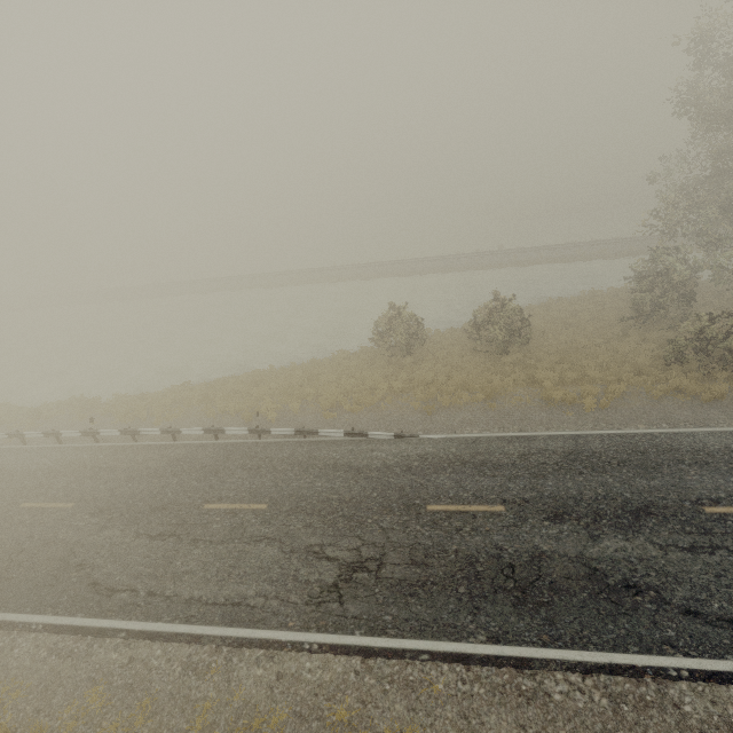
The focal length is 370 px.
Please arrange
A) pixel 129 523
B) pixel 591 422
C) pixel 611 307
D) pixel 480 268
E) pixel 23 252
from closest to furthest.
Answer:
pixel 129 523 → pixel 591 422 → pixel 611 307 → pixel 480 268 → pixel 23 252

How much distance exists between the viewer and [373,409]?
55.1 feet

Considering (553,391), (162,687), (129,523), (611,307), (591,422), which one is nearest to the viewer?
(162,687)

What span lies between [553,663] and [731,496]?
727 cm

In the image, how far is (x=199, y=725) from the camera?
7285 mm

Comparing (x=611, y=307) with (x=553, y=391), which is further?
(x=611, y=307)

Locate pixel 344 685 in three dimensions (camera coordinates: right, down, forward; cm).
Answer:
(-47, 667, 766)

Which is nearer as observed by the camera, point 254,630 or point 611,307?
point 254,630

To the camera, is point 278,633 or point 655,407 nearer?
point 278,633

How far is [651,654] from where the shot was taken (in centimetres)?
734

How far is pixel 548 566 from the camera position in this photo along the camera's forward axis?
909 centimetres

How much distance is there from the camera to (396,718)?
23.2 ft

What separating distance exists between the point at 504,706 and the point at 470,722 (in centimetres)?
73

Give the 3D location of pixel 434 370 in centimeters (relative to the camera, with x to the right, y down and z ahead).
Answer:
(355, 21, 1908)

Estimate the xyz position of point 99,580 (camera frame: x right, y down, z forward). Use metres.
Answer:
(-7.57, 6.05, 10.38)

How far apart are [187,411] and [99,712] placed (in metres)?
12.6

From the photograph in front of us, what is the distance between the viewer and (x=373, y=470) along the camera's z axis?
12883 mm

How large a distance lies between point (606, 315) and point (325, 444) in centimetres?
1881

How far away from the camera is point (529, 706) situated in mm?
6996
